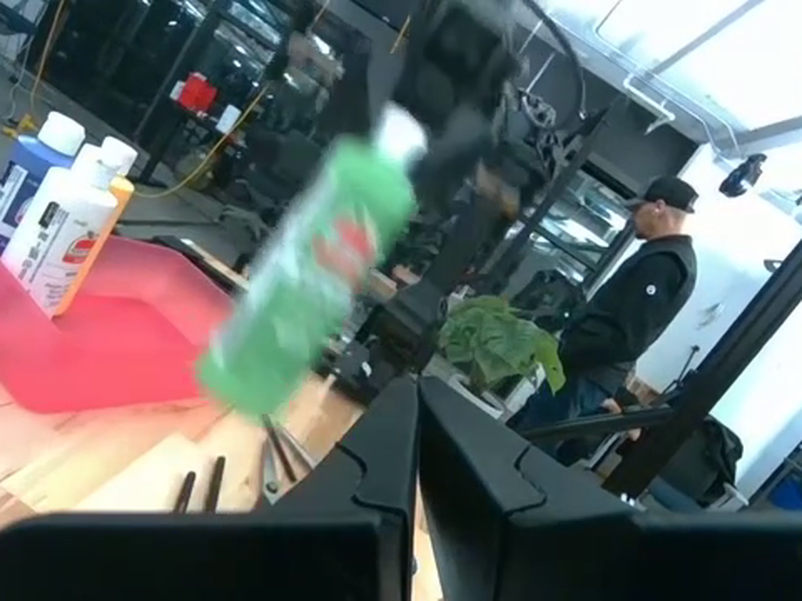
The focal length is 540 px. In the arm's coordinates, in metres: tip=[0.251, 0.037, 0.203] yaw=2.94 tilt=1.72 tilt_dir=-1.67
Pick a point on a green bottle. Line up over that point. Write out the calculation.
Green bottle: pixel (311, 274)
Where the gripper would land: below the image
Error right in the image ≈ -0.038 m
Error up in the image ≈ 0.148 m
Image right, in the arm's axes = (cos(yaw), sin(yaw)) = (cos(2.94), sin(2.94)) = (-0.980, 0.200)
Image up, in the arm's axes = (-sin(yaw), cos(yaw)) = (-0.200, -0.980)
Move = error right × image right + error up × image up = -0.038 × (-0.980, 0.200) + 0.148 × (-0.200, -0.980) = (0.008, -0.153) m
Goal = tip + move = (0.251, 0.037) + (0.008, -0.153) = (0.259, -0.116) m
Distance to move = √(0.008² + (-0.153)²) = 0.153 m
Lined up before the move (within 0.02 m)? 0.153 ≥ 0.02, so no
